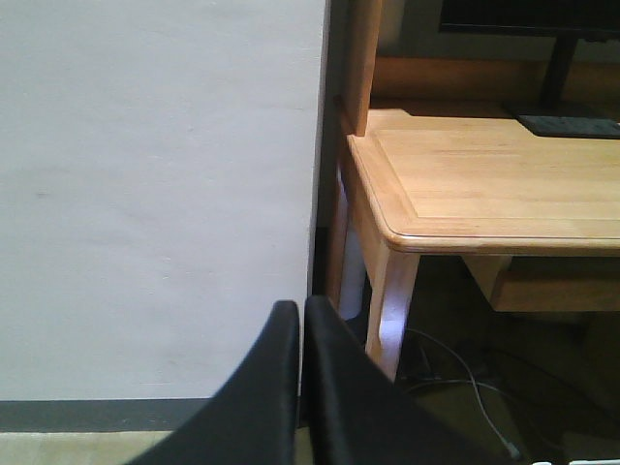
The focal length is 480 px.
Does pixel [212, 377] fall at a range of less than 50 centimetres from the camera? no
Does pixel [135, 161] fall at a range of less than 50 centimetres from the camera? no
Does pixel [269, 183] fall at a range of less than 52 centimetres from the camera? no
Does pixel [193, 203] fall at a range of less than 60 centimetres from the camera? no
Does pixel [107, 334] fall at a range of less than 200 centimetres from the camera? yes
